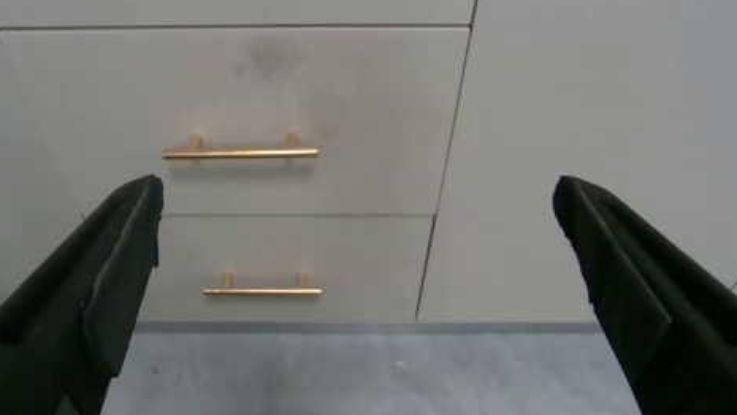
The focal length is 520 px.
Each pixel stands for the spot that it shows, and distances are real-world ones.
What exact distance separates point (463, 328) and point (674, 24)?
0.531 meters

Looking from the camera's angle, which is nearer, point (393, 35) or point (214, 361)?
point (393, 35)

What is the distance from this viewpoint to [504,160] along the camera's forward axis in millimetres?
574

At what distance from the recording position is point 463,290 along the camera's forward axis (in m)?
0.744

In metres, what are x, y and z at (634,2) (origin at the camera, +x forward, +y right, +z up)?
(0.455, 0.224, 0.174)

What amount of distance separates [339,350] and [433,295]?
0.176 m

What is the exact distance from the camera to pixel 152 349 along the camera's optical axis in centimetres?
79.1

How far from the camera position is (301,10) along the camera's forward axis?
437 mm

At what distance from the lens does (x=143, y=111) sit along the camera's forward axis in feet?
1.638

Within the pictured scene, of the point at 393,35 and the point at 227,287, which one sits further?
the point at 227,287

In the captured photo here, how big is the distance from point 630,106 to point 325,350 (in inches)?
20.95

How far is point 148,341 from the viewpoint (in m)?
0.800

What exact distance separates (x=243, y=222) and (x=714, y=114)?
0.517 m

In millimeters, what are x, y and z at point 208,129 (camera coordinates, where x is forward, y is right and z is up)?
(519, -165, 81)

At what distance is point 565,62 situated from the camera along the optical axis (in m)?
0.492

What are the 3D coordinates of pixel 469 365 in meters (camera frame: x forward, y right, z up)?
(0.798, 0.150, -0.238)

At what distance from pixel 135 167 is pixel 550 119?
1.446ft

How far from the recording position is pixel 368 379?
0.773 meters

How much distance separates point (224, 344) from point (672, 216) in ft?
2.115

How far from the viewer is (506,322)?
846 millimetres
